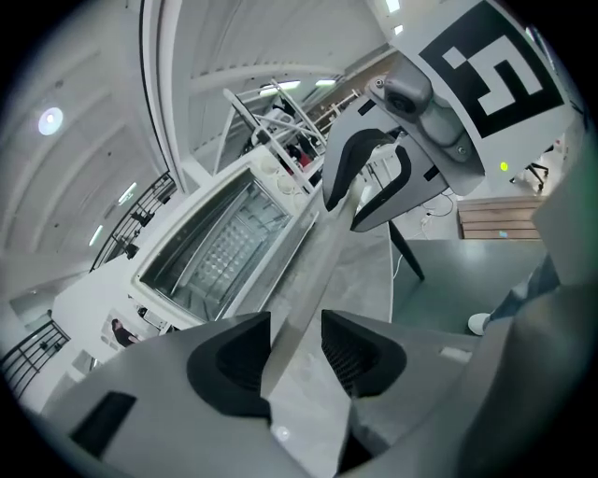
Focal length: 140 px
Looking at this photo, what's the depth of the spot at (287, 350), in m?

0.09 metres

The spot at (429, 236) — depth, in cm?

110 centimetres

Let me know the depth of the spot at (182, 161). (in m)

2.03 metres

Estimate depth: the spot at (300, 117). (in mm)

1163 millimetres

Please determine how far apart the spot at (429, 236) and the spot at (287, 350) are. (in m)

1.64 metres

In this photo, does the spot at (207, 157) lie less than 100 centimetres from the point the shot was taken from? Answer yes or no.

no

